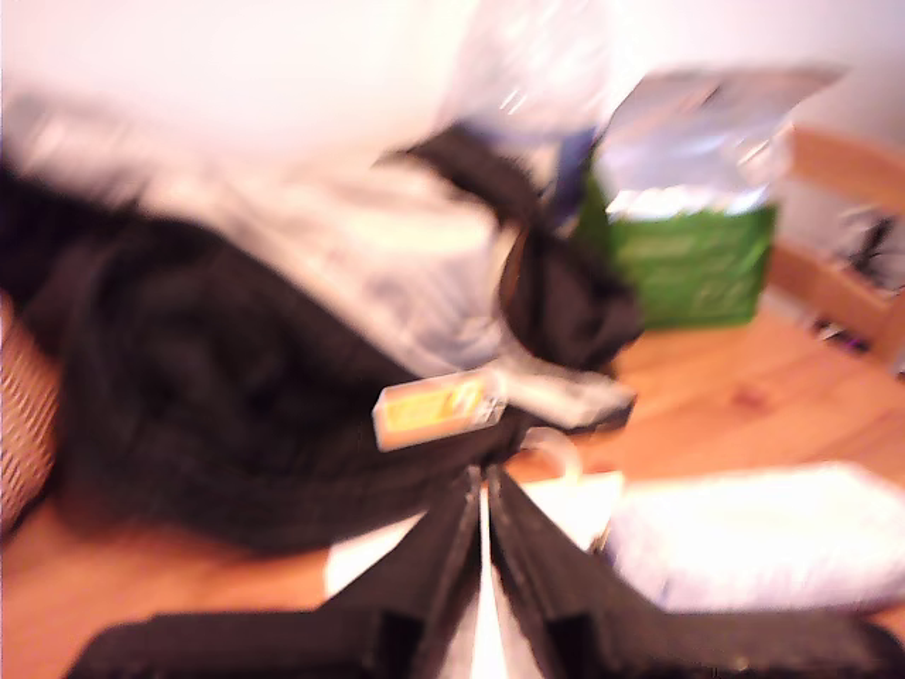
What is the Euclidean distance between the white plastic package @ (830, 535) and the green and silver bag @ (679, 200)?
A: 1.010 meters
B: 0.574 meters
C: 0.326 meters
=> C
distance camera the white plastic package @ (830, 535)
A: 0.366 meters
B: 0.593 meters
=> A
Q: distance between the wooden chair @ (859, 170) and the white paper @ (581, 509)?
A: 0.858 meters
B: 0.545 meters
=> B
